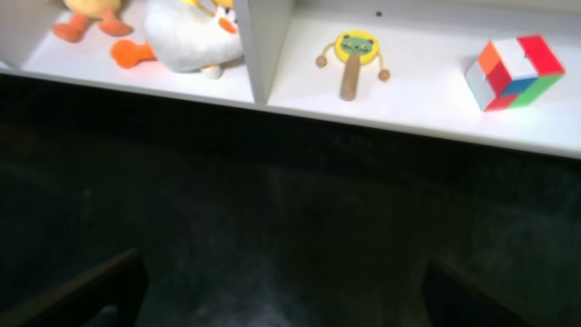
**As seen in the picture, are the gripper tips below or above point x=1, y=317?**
Above

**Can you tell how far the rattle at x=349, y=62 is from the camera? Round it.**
33 cm

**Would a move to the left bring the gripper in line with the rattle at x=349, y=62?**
No

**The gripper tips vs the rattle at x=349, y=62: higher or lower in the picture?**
Lower

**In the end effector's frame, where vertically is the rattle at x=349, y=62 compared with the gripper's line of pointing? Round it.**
Up by 2 cm

